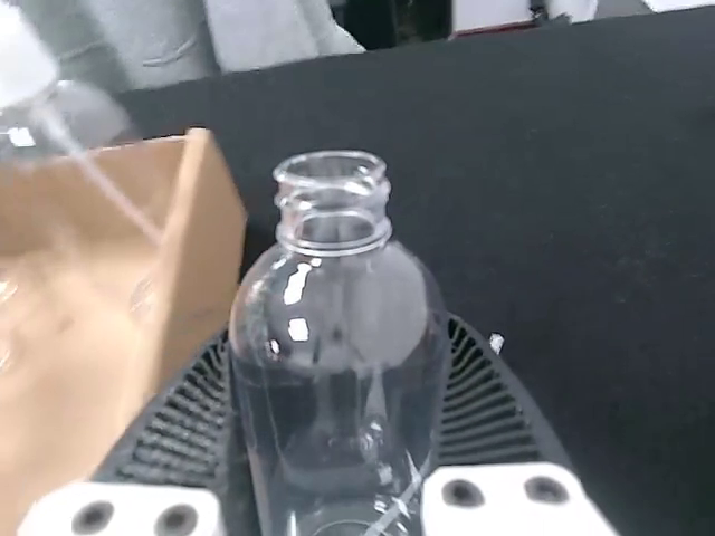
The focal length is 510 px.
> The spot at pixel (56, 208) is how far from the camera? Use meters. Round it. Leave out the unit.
0.23
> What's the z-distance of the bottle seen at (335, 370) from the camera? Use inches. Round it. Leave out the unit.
4
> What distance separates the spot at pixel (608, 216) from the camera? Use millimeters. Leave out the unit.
206
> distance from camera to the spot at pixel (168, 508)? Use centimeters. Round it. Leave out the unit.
7
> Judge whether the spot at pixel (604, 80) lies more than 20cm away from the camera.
yes
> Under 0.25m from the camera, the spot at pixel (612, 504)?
yes
